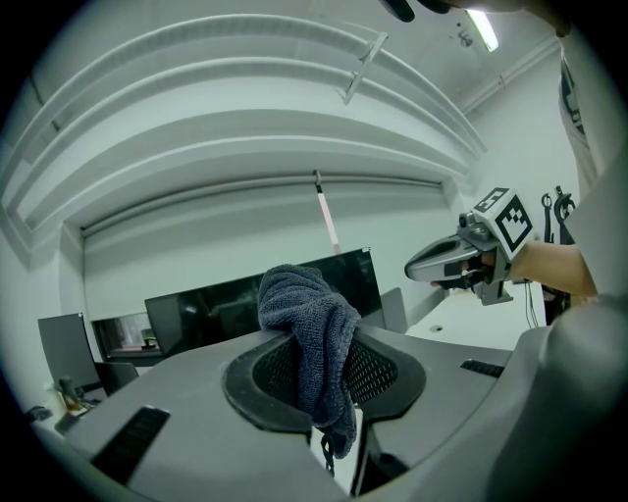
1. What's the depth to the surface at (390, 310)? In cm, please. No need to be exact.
approximately 59 cm
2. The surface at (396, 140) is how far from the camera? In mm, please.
approximately 987 mm
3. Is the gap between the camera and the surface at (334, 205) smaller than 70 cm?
no
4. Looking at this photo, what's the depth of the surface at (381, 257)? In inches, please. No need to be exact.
approximately 39 in
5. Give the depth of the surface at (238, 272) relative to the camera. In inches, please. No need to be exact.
approximately 27 in
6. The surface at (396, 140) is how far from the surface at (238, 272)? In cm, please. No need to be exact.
approximately 150 cm
